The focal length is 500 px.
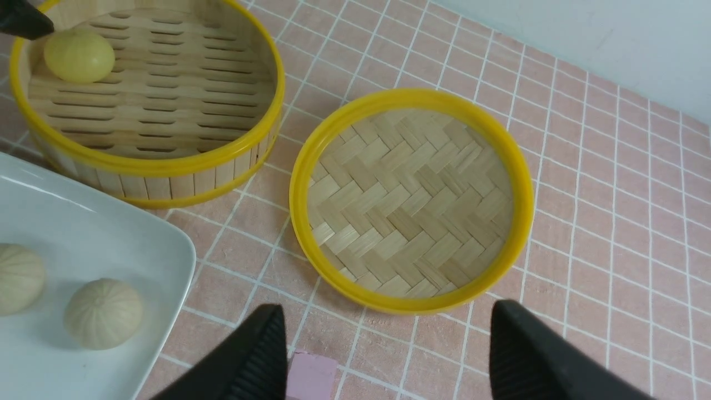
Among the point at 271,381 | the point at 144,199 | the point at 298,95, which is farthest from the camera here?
the point at 298,95

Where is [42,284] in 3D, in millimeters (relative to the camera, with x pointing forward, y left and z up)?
(374, 239, -56)

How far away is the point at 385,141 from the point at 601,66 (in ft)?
1.266

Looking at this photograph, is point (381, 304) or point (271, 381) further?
point (381, 304)

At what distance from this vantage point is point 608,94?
0.695m

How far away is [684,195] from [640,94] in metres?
0.166

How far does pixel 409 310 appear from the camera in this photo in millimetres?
439

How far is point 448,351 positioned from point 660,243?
308 mm

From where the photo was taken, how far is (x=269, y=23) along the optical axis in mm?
600

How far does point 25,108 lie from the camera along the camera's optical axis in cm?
39.8

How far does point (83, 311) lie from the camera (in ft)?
1.162

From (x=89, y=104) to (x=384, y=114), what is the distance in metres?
0.273

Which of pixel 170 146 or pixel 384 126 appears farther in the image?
pixel 384 126

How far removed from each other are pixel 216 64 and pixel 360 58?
0.177m

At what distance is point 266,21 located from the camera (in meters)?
0.600

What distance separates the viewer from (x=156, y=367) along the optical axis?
1.273ft

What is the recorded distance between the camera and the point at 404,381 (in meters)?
0.429

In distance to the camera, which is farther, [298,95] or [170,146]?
[298,95]

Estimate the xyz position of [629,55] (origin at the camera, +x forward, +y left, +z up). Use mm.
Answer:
(678, -353, 206)

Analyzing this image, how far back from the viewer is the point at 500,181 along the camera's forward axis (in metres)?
0.484

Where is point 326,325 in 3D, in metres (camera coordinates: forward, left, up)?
(0.436, 0.034, -0.100)

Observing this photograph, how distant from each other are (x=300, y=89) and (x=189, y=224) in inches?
7.97

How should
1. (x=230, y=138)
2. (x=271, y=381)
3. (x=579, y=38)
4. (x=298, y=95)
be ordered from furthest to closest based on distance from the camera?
(x=579, y=38) → (x=298, y=95) → (x=230, y=138) → (x=271, y=381)
